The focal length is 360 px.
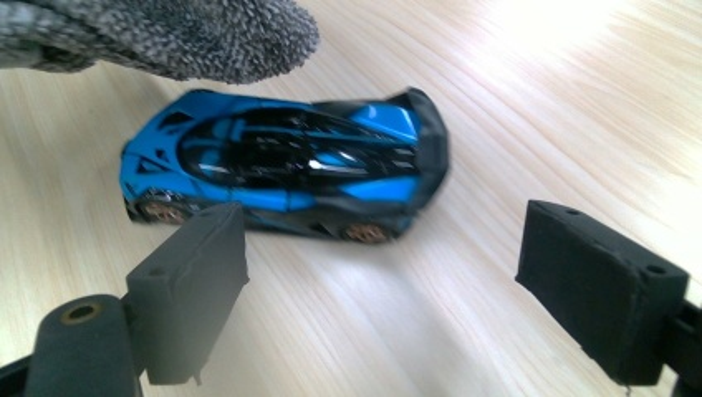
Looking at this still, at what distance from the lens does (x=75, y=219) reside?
17.0 centimetres

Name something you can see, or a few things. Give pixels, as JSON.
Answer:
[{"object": "cloth", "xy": [166, 32]}]

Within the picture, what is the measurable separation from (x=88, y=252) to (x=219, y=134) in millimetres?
79

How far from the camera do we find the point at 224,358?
0.14 metres

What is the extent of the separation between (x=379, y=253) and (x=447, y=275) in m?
0.03

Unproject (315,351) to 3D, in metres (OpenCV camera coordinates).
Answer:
(-0.014, 0.060, 0.139)

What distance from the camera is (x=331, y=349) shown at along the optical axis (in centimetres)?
14.0

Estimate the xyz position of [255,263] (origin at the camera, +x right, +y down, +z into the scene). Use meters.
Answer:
(-0.042, 0.029, 0.158)

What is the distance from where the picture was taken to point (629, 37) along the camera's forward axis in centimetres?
24.1

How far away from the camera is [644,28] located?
24.6 cm

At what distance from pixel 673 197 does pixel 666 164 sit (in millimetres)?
21

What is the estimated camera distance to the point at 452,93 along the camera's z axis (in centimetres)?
21.3

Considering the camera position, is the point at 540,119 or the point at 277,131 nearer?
the point at 277,131

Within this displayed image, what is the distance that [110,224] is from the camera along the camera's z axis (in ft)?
0.55

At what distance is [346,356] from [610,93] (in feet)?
0.70

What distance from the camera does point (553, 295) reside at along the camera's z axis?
0.255 feet

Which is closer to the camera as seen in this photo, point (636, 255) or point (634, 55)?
point (636, 255)
